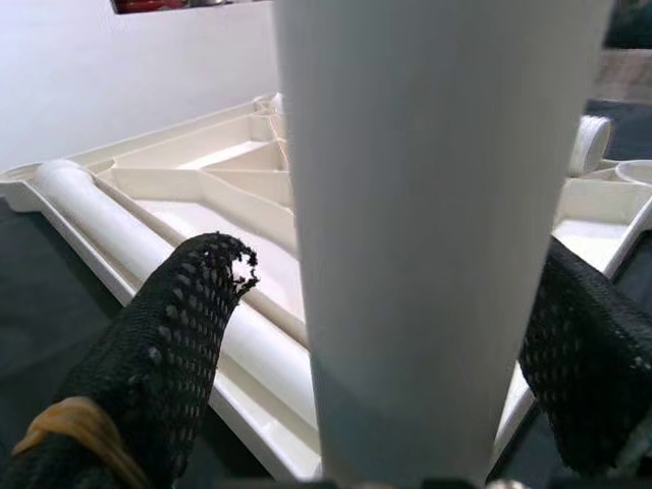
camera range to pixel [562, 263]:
7.2 centimeters
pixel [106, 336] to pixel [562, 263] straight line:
7.6 centimeters
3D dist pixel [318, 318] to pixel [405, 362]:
1.5 centimeters
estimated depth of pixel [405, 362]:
6.1 centimeters
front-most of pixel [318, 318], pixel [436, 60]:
pixel [436, 60]
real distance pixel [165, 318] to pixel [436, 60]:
5.3 centimeters
